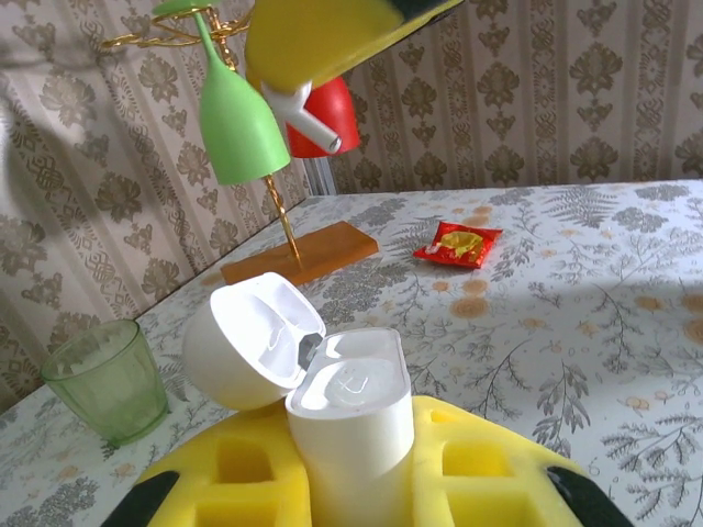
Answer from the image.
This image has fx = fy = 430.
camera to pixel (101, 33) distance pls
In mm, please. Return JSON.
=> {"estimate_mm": 566}
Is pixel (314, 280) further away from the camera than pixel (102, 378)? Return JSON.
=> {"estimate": true}
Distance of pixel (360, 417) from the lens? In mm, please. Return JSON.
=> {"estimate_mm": 62}
